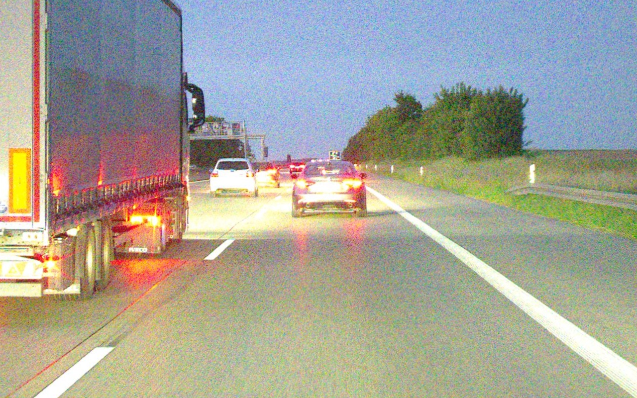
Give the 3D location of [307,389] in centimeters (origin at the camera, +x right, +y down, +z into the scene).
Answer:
(-7, 127, 1156)

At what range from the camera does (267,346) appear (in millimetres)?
14287

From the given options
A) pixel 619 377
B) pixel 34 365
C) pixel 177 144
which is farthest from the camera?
pixel 177 144

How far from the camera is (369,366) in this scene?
1284cm

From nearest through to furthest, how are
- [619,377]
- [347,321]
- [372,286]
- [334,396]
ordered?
[334,396]
[619,377]
[347,321]
[372,286]

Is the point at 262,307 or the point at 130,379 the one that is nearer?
the point at 130,379

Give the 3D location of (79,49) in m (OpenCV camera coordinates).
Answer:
(-1.95, -1.21, 14.06)

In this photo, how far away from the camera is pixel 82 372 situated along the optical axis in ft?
41.1

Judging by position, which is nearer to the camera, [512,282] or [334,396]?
[334,396]

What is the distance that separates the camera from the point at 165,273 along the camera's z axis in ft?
75.7

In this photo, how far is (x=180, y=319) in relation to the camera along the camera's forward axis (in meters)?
16.5

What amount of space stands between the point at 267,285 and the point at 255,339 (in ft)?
20.8

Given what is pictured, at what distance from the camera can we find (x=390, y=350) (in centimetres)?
1396

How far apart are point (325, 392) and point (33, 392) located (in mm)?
1931

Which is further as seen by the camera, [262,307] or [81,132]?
[262,307]

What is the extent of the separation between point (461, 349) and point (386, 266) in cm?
1024

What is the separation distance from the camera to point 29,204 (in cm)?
1383

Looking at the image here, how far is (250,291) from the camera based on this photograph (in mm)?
20102

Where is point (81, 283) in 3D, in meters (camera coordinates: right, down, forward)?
(-2.35, 0.83, 17.11)

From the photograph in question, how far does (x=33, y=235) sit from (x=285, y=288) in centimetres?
669

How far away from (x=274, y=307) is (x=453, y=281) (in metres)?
4.01

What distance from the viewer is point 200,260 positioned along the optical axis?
83.7 feet

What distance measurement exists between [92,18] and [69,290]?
8.91 feet
